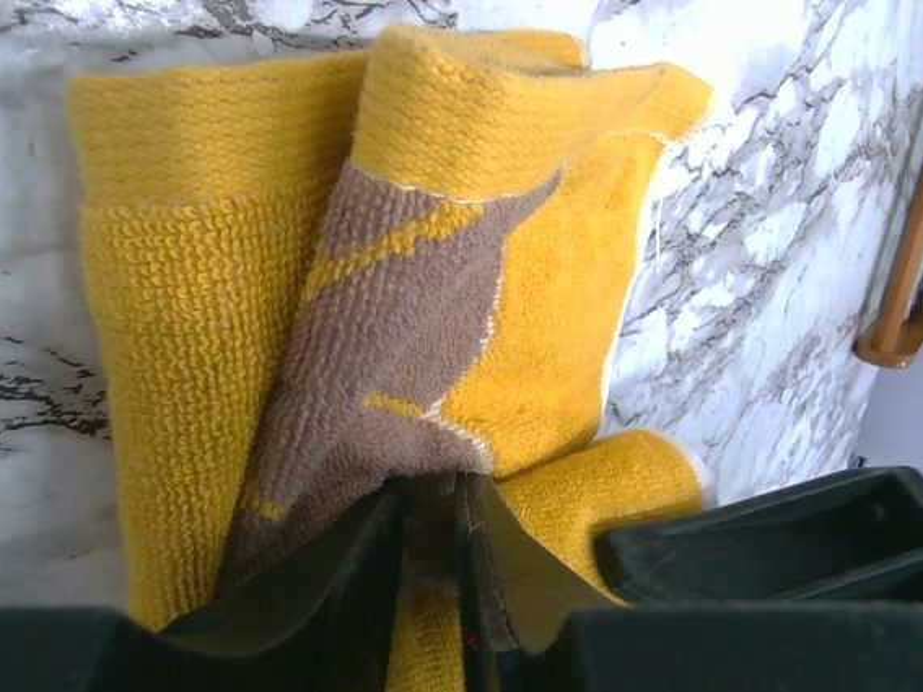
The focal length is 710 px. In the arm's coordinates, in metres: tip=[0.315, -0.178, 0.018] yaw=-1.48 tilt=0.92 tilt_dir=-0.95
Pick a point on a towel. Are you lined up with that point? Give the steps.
Towel: at (360, 212)
Spot straight below the gripper: (389, 469)
Gap right in the image ≈ -0.032 m
Gap up in the image ≈ 0.065 m
Image right, in the arm's axes = (cos(yaw), sin(yaw)) = (cos(-1.48), sin(-1.48)) = (0.091, -0.996)
Image up, in the arm's axes = (-sin(yaw), cos(yaw)) = (0.996, 0.091)
Move = gap right * image right + gap up * image up = -0.032 * (0.091, -0.996) + 0.065 * (0.996, 0.091) = (0.062, 0.038) m
New position = tip + move = (0.315, -0.178) + (0.062, 0.038) = (0.377, -0.140) m
Length of the move = sqrt(0.062^2 + 0.038^2) = 0.073 m
Lined up (within 0.02 m)? 0.073 >= 0.02, so no
